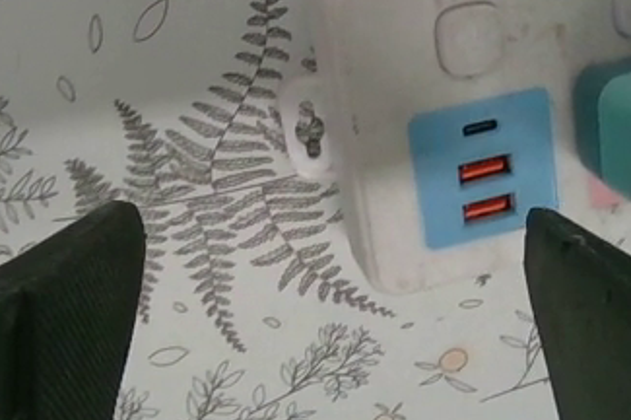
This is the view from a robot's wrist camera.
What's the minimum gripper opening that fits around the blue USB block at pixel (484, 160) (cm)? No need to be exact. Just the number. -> 3
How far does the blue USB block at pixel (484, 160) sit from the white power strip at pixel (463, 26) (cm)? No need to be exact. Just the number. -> 3
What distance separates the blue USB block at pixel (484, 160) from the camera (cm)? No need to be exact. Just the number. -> 18
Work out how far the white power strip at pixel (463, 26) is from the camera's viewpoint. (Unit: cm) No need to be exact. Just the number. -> 16
